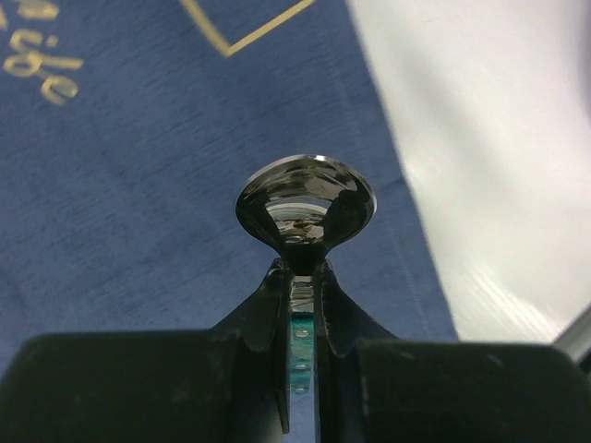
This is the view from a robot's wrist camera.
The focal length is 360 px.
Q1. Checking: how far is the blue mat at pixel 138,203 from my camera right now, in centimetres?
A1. Around 19.2cm.

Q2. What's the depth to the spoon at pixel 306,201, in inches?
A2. Around 5.0in.

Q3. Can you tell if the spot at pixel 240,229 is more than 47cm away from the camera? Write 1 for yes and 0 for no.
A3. 0

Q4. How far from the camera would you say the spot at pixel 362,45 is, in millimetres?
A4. Around 194mm.

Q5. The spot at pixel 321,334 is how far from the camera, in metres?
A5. Around 0.075m.

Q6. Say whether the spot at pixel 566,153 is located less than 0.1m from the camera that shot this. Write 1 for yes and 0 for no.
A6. 0

